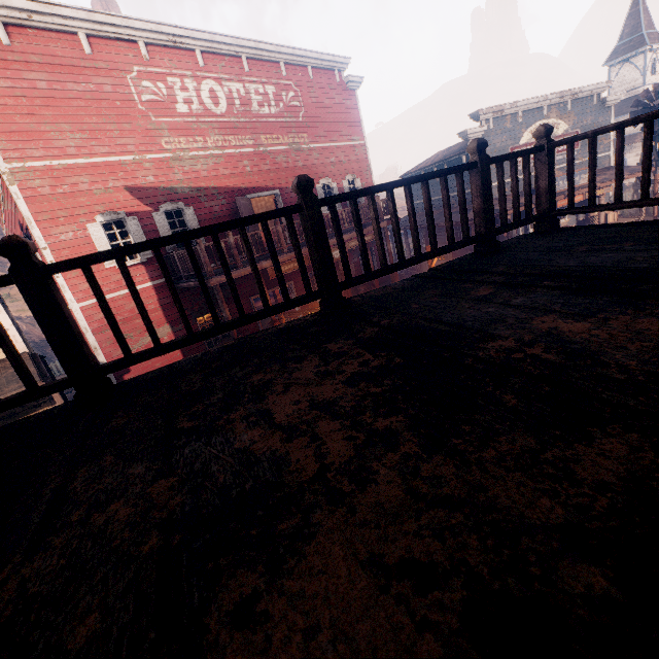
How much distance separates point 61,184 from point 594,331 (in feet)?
42.5

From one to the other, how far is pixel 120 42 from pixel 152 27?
119 cm

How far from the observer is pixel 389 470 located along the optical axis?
3.38ft

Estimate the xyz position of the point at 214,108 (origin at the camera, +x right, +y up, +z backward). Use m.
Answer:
(-4.41, 8.49, -12.66)

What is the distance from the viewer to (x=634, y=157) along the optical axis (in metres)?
36.2

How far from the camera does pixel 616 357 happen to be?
4.19 ft

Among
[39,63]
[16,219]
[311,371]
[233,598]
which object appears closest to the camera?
[233,598]

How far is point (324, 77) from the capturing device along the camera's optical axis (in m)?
16.3

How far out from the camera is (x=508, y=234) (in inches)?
715

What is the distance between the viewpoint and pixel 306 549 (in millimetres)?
849

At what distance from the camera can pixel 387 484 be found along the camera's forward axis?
978 millimetres

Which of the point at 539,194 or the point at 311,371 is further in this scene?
the point at 539,194

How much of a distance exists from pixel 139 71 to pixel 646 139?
13.9 m

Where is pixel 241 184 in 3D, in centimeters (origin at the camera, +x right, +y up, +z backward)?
(-364, 599, -1363)

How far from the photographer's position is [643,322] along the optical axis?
4.90 feet

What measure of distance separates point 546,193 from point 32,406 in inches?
509

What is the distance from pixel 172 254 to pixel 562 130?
22735 millimetres

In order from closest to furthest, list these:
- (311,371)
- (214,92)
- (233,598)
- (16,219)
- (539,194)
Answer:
1. (233,598)
2. (311,371)
3. (539,194)
4. (16,219)
5. (214,92)

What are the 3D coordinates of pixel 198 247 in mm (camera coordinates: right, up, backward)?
(-3785, 2360, -9500)

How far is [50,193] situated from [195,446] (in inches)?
468

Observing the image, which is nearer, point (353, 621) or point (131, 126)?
point (353, 621)

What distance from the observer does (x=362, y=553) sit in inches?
31.6

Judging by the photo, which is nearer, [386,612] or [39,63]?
[386,612]
